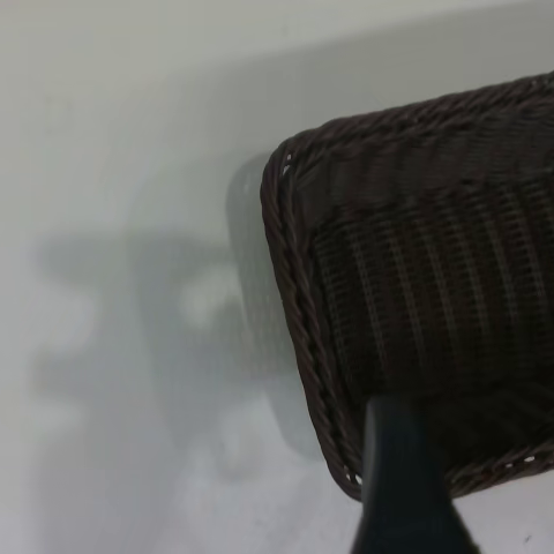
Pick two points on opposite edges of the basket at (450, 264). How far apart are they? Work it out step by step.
Actual size ≈ 19.5 cm
Opposite edges: (427, 101), (512, 478)
Size in pixels = √((512 − 427)² + (478 − 101)²) = 386 px
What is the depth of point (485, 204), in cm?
45.0
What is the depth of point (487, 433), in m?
0.39
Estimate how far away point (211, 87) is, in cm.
45.0
